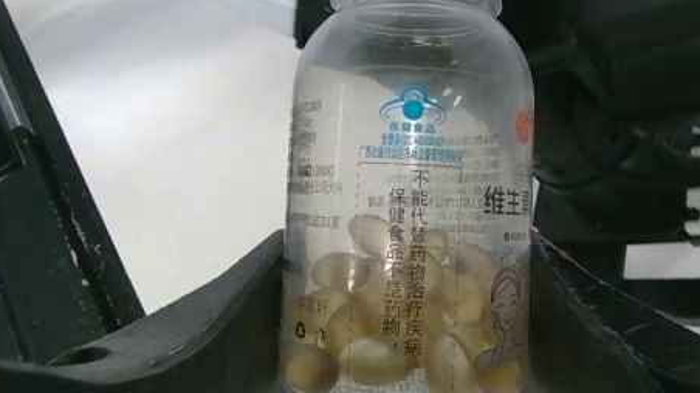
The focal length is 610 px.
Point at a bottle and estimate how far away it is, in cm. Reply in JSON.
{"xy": [409, 240], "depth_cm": 10.4}
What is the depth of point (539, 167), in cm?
27.5
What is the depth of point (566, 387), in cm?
9.8
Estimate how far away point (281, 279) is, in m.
0.119
